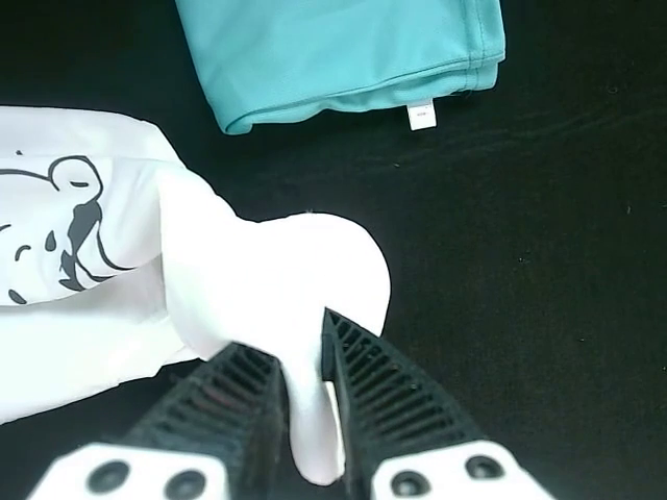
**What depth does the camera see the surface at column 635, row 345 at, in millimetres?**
295 mm

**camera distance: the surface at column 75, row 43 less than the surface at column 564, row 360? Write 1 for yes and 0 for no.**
1

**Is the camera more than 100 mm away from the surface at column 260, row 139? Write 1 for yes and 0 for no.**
1

